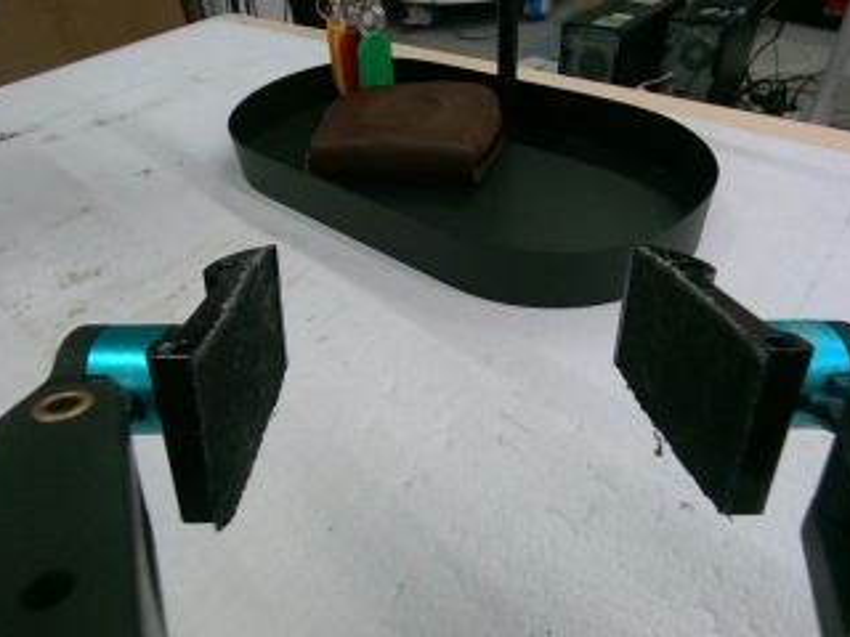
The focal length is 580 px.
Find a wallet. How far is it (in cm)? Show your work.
Pixel: (407, 131)
Edges: (314, 131), (500, 131)
Apparent span = 500 − 314 = 186 px
Actual span ≈ 10.9 cm
Depth = focal length × actual span ÷ apparent span = 580 × 10.9 ÷ 186 = 34.0 cm
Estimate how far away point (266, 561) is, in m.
0.174
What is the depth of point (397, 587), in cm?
16.4
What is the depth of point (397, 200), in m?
0.326
